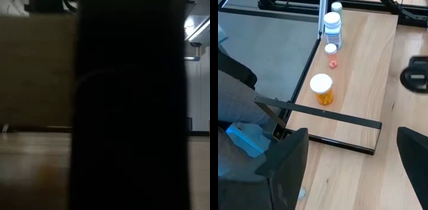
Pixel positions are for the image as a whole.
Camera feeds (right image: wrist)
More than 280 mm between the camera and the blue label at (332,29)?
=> yes
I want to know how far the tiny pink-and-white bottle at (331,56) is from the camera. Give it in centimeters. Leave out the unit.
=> 44.2
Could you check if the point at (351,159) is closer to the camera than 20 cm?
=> no
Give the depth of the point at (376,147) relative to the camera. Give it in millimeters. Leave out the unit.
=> 416
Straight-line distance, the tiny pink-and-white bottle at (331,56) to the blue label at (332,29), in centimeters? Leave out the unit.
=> 6.6
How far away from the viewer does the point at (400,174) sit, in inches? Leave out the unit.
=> 15.0
